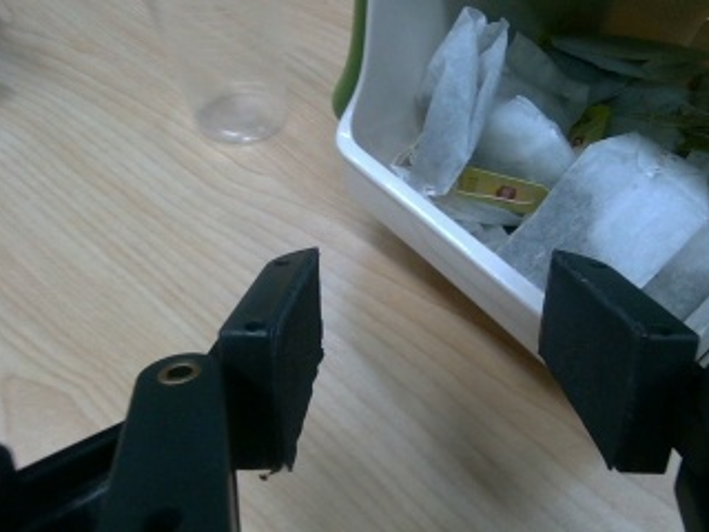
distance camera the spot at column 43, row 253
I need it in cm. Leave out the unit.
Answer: 20.9
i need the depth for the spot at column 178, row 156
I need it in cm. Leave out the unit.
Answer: 24.7
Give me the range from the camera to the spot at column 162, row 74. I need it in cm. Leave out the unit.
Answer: 29.2
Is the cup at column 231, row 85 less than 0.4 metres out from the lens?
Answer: yes
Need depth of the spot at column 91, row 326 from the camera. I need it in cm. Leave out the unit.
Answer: 18.8
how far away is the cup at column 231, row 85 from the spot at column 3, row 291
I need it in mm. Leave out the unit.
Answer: 126
